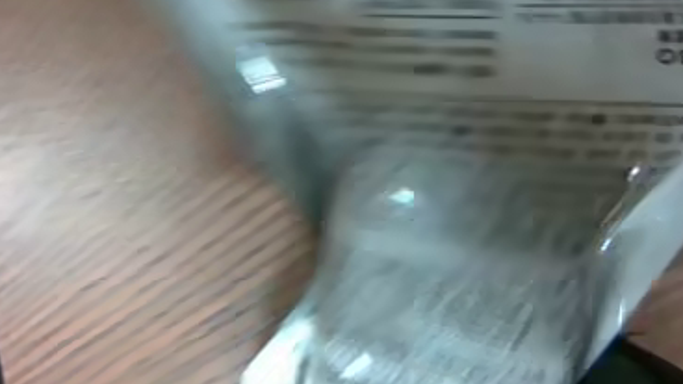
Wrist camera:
Query: Project the fingertip-to-packet at pixel (507,54) vector onto the approach axis: how long is it? Measure in cm. Answer in JSON.
Result: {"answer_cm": 2.3}
Query: in gripper frame, up/down to the packet at pixel (507,54)? Measure in cm. Answer in JSON. Use signs: + is down.
Result: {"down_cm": -4.3}
Query: Is the packet at pixel (507,54) on the left or right of the gripper as seen in the photo? Answer in JSON.
Result: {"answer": "right"}
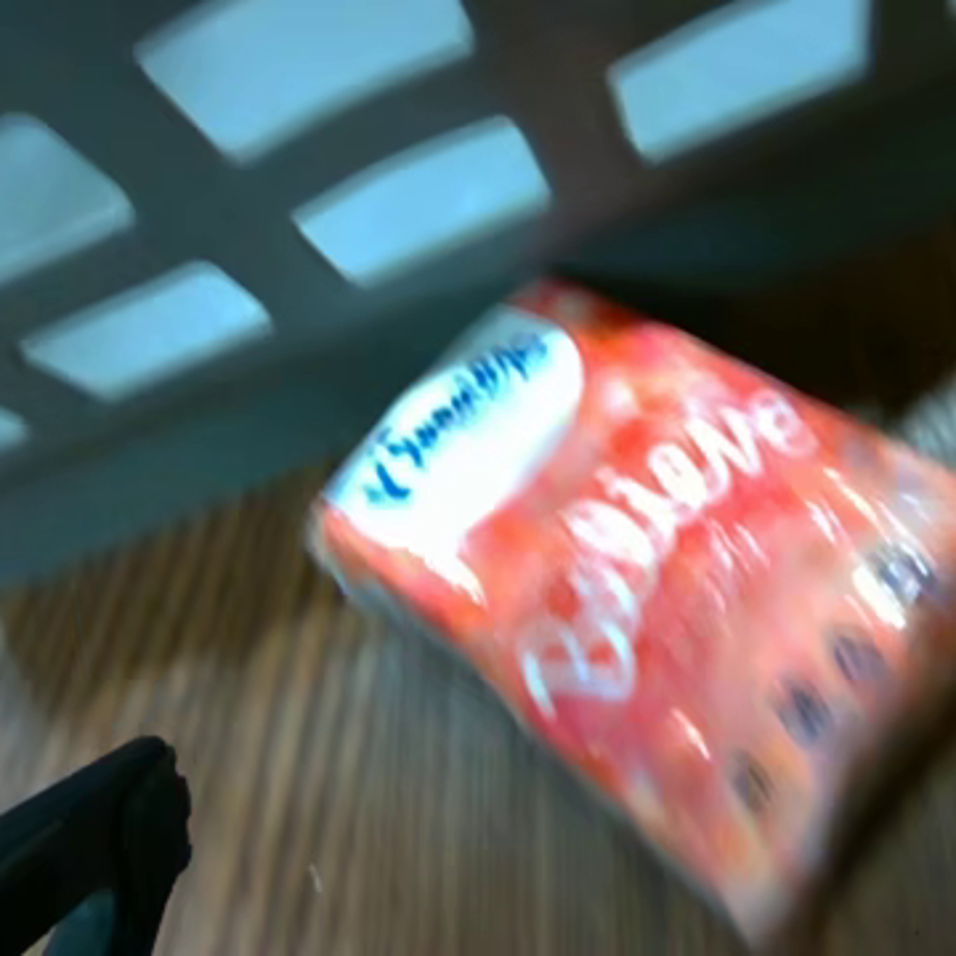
Query: in gripper frame, up/down to the packet at pixel (718,582)? Measure in cm. Answer in JSON. Count down as positive.
Result: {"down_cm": -2.4}
Query: Is the packet at pixel (718,582) on the left or right of the gripper as seen in the photo? Answer in JSON.
Result: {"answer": "right"}
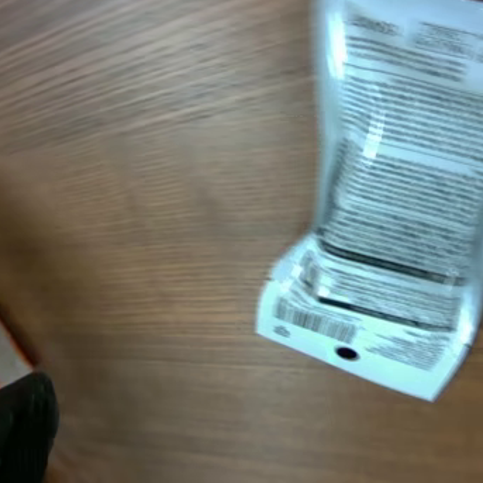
Query: in gripper frame, up/down to the printed plastic packet at pixel (456,75)? Measure in cm. Answer in JSON. Use signs: + is down.
Result: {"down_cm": -5.7}
Query: Is the printed plastic packet at pixel (456,75) on the left or right of the gripper as seen in the photo? Answer in JSON.
Result: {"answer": "right"}
